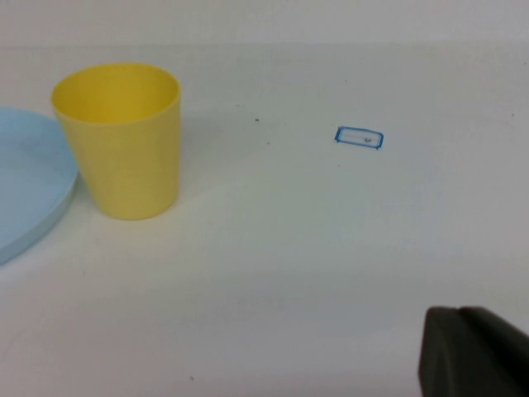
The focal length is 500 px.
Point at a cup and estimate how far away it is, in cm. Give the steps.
Position in the image: (116, 111)
Edge pixels: (115, 63), (115, 217)
Apparent span = 217 - 63 = 154 px
Real span ~ 10.2 cm
Depth = focal length * real span / apparent span = 500 * 10.2 / 154 = 33.1 cm
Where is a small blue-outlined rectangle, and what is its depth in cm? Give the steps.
Position in the image: (360, 136)
Edge pixels: (336, 133), (382, 141)
Apparent span = sqrt((382 - 336)**2 + (141 - 133)**2) = 47 px
Real span ~ 3.8 cm
Depth = focal length * real span / apparent span = 500 * 3.8 / 47 = 40.4 cm
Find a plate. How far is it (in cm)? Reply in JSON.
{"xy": [37, 165], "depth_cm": 37.1}
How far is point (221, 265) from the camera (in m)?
0.309
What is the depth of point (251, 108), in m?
0.444
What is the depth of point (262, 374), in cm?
25.6
